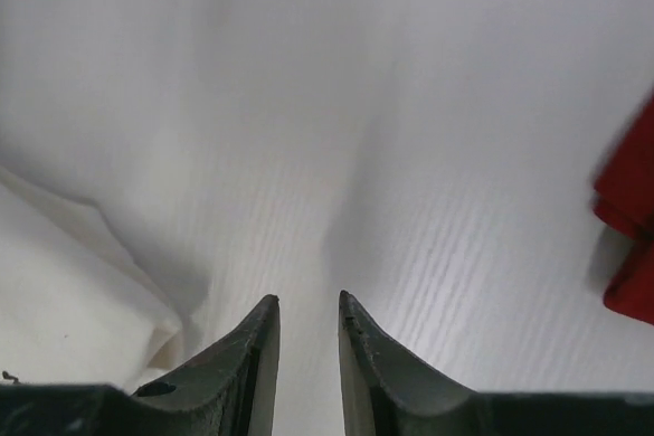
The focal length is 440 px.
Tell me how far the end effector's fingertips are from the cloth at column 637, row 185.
131 mm
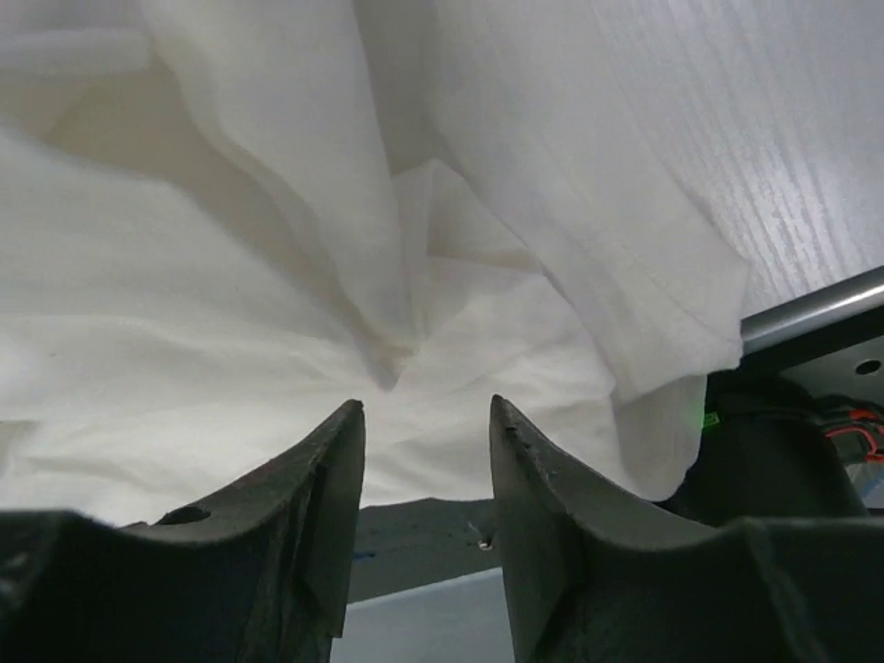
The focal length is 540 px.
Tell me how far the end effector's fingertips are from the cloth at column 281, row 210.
65 mm
